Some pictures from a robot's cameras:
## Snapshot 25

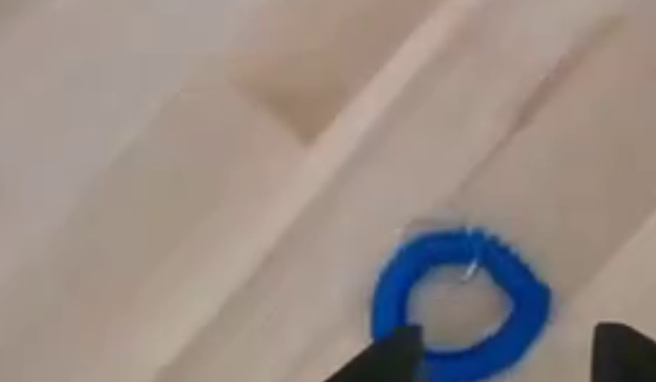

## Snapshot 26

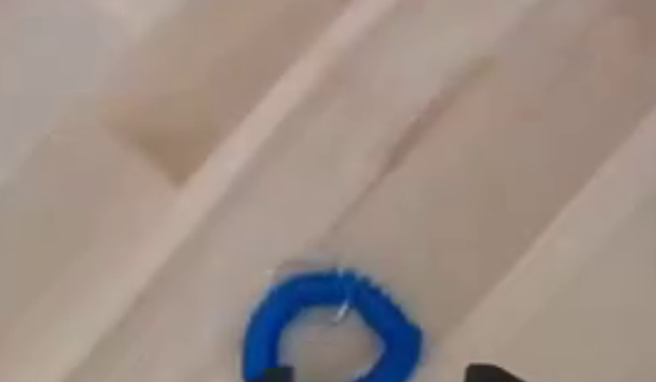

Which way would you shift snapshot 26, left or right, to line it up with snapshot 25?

Right

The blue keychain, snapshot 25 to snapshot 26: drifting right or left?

Left

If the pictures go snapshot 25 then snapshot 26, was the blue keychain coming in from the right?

Yes

